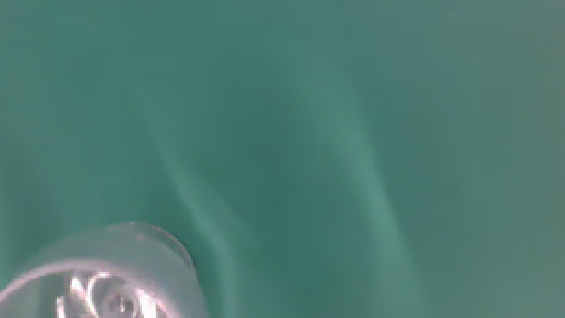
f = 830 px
pixel column 183, row 260 distance to camera (centimeters)	40
pixel column 407, row 56 z distance from camera (centimeters)	41
pixel column 109, row 177 distance from lens (centimeters)	40
direct distance pixel column 109, row 177–pixel column 183, row 260 (centimeters)	5
